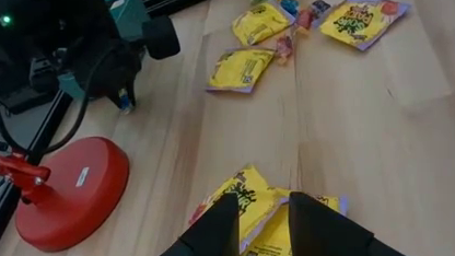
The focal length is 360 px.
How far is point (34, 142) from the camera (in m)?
0.529
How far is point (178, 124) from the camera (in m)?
0.433
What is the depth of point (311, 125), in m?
0.340
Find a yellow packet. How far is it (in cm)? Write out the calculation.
Position in the image: (266, 19)
Edge pixels: (236, 35), (283, 9)
Span in the image = √((283 - 236)² + (35 - 9)²) = 54 px
Actual span ≈ 7.2 cm
Depth = focal length · actual span / span in the image = 360 · 7.2 / 54 = 48.0 cm
